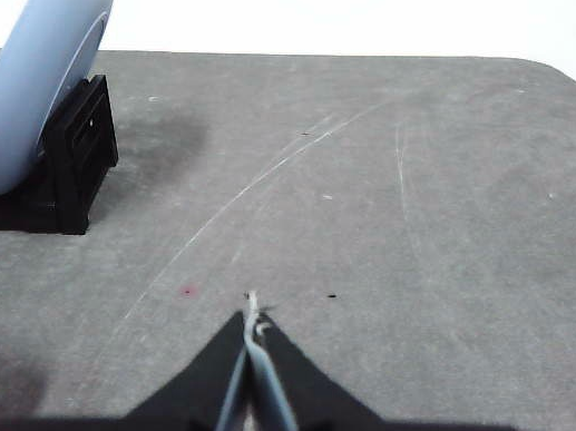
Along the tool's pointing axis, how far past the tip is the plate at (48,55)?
19.2 centimeters
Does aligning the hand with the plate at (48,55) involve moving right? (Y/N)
N
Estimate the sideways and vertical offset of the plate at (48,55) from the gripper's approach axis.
left: 11.6 centimeters and up: 6.0 centimeters
